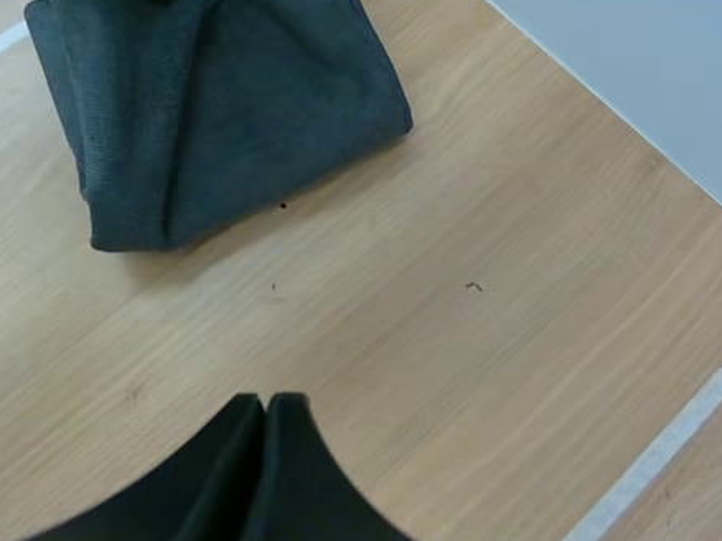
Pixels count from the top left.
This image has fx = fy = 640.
[INFO] estimated 3D distance, the towel at pixel column 223, row 93 to the spot at column 618, row 167: 243 millimetres.
[INFO] the spot at column 208, row 216–the spot at column 614, row 264 distance: 234 millimetres.
[INFO] depth offset the towel at pixel column 223, row 93 relative to the spot at column 239, row 432: 272 millimetres.
